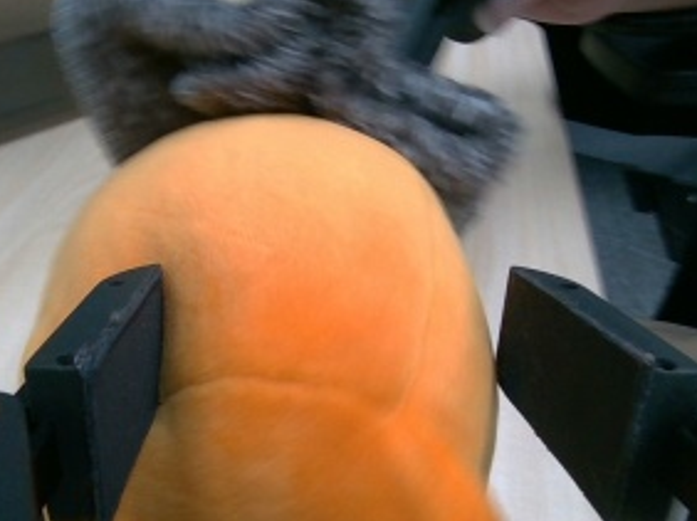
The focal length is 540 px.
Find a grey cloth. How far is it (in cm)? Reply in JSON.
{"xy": [179, 58], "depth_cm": 13.6}
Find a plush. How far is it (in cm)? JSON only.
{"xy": [315, 460], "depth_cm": 7.7}
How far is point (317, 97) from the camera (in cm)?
12.9
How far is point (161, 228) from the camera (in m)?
0.09
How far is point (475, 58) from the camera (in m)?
0.39
